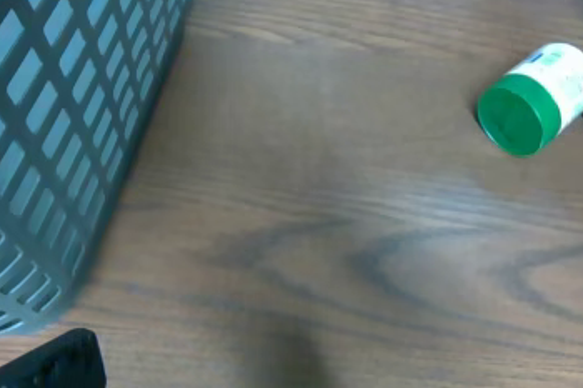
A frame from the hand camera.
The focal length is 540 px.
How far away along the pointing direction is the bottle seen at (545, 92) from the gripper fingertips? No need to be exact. Looks like 13 inches.
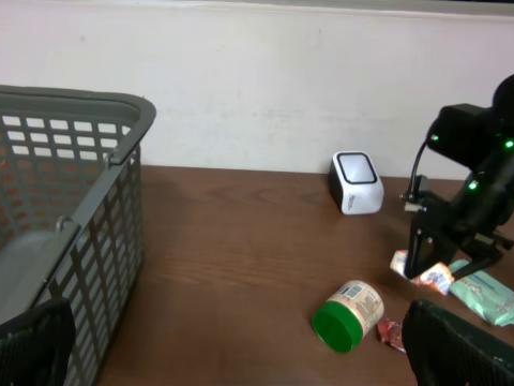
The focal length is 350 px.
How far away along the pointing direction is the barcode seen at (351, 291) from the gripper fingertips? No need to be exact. Looks like 12 inches.
